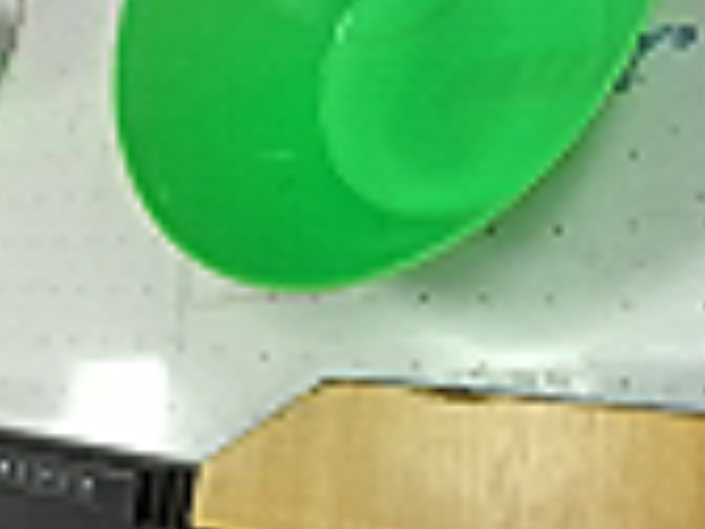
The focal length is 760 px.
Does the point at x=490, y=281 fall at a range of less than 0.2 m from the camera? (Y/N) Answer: N.
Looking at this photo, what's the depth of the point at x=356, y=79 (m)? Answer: 0.315 m.
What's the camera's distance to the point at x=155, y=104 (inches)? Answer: 11.9 in.
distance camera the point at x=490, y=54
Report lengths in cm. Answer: 27.5 cm.
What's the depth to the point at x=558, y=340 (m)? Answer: 0.240 m.
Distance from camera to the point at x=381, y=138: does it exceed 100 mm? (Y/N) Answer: Y.
